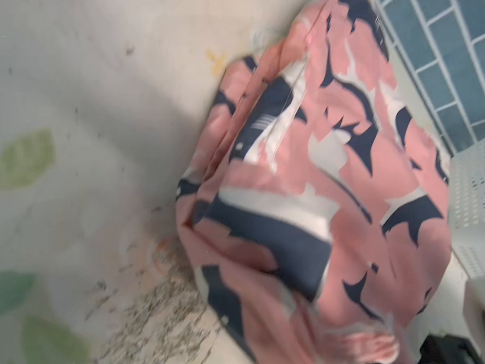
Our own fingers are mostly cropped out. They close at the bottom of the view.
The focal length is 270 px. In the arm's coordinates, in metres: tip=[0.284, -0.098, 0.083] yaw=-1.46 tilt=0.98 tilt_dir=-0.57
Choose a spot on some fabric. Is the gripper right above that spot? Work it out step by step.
Fabric: pixel (322, 197)
Where the gripper would land: (172, 332)
Offset right in the image ≈ 0.108 m
Offset up in the image ≈ 0.086 m
Image right, in the arm's axes = (cos(yaw), sin(yaw)) = (cos(-1.46), sin(-1.46)) = (0.111, -0.994)
Image up, in the arm's axes = (-sin(yaw), cos(yaw)) = (0.994, 0.111)
Move = offset right × image right + offset up × image up = 0.108 × (0.111, -0.994) + 0.086 × (0.994, 0.111) = (0.097, -0.098) m
Target = tip + move = (0.284, -0.098) + (0.097, -0.098) = (0.381, -0.196) m
Length of the move = √(0.097² + (-0.098)²) = 0.138 m
Lined up (within 0.02 m)? 0.138 ≥ 0.02, so no
